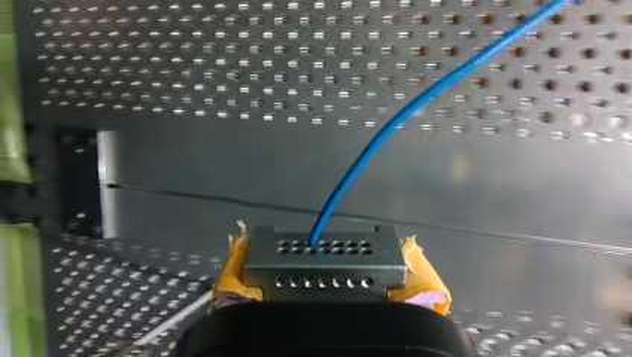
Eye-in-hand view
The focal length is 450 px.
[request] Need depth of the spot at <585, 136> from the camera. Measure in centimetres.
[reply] 27.9 cm
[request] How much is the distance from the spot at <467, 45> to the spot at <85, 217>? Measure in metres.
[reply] 0.349 m
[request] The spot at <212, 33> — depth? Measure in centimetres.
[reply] 34.6 cm
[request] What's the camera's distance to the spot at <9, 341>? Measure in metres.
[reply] 0.474 m
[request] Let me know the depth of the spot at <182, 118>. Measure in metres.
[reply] 0.366 m
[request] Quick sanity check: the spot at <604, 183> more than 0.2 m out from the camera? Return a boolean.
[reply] true
